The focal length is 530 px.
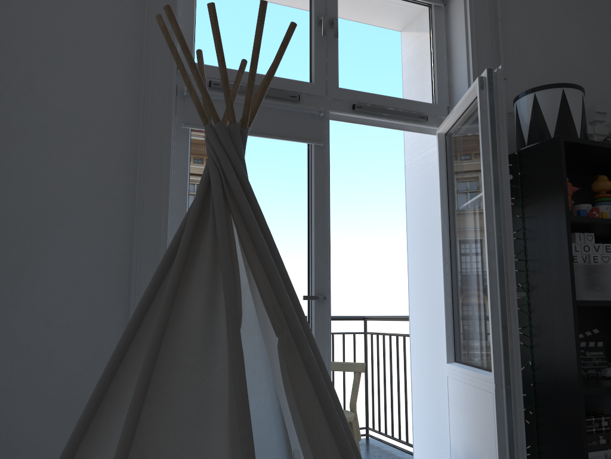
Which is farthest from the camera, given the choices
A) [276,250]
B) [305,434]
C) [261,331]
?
[261,331]

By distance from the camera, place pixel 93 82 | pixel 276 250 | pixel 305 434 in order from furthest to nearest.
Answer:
pixel 93 82
pixel 276 250
pixel 305 434

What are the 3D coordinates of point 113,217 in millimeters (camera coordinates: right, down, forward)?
(-624, -54, 1715)

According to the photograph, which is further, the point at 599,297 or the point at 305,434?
the point at 599,297

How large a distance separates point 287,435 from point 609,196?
163cm

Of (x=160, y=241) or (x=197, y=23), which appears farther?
(x=197, y=23)

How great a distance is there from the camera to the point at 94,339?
1643 millimetres

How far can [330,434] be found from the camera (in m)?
0.99

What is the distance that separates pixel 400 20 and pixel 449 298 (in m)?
1.28

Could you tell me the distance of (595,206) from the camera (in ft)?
6.81

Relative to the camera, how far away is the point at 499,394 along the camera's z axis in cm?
168

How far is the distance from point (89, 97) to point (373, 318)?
3.05 metres

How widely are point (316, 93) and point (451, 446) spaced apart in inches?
60.7

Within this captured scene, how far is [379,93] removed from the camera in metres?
2.33

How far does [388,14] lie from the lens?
2408mm

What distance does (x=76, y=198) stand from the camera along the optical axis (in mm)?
1682

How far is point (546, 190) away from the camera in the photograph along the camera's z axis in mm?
1993

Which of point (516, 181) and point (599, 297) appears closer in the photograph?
point (599, 297)

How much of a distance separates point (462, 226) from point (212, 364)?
1.39 metres

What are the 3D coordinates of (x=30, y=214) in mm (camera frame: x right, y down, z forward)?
(-847, -60, 1628)

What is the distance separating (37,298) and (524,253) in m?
1.74

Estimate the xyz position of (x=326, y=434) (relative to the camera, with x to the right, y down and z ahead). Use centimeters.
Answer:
(4, 38, 99)

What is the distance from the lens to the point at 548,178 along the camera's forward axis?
199 cm
